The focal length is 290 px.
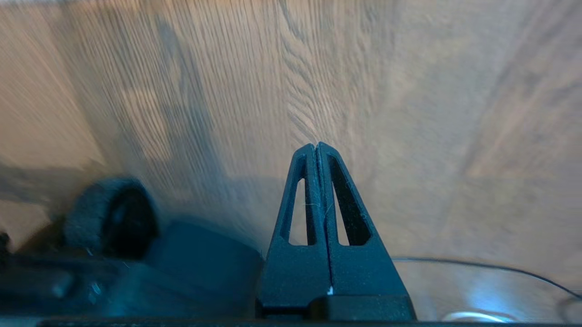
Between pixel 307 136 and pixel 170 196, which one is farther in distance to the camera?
pixel 170 196

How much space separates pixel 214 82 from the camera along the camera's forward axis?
37.6cm

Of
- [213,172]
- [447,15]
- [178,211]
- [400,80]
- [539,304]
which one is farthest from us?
[539,304]

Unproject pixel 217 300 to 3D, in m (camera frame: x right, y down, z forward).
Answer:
(-0.101, 0.180, 0.401)

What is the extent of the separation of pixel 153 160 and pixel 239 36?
0.259 meters

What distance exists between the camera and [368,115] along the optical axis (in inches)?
15.13

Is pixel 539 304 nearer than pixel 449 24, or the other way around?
pixel 449 24

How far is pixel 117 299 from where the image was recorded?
0.326 metres

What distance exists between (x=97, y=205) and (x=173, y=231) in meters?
0.117

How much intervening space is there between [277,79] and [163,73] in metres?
0.146

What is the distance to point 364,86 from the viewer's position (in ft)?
1.178

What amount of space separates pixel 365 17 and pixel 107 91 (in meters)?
0.346

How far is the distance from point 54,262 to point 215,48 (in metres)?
0.325

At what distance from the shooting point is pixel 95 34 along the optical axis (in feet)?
1.139

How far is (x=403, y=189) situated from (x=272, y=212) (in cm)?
22.7

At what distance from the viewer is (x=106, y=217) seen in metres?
0.421

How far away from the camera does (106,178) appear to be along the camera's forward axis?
52.0 centimetres

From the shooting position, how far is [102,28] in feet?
1.120

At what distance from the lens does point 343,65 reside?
34.5 cm

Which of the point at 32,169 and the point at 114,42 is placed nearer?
the point at 114,42

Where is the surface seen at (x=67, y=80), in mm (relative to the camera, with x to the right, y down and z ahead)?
(-301, -119, 393)

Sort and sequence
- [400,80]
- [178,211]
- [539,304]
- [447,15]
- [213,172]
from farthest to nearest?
[539,304], [178,211], [213,172], [400,80], [447,15]

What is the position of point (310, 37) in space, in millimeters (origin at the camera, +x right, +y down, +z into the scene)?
(21, -147, 327)
